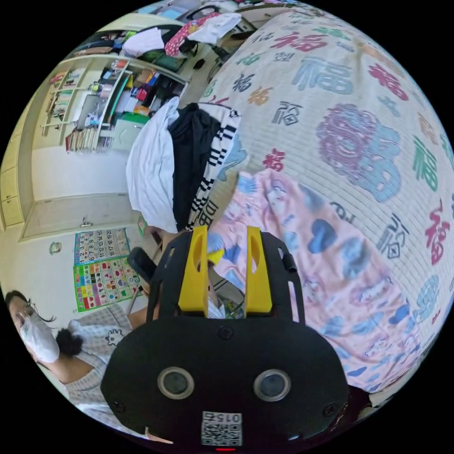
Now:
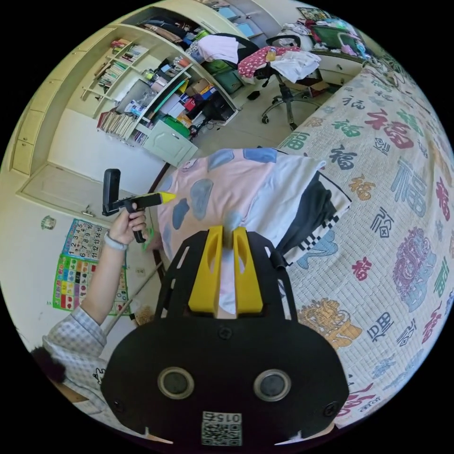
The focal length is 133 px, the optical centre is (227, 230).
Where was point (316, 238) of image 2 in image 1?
[221, 151]
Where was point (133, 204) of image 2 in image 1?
moved
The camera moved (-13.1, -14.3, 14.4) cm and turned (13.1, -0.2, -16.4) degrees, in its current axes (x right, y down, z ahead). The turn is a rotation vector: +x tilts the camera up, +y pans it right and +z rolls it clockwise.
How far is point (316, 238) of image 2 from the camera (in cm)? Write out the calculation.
In image 1: (221, 151)
Lens distortion: too large to triangulate
Estimated depth: about 21.8 cm
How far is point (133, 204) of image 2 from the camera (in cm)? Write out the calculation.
In image 1: it moved, so can't triangulate
Estimated depth: about 22.8 cm
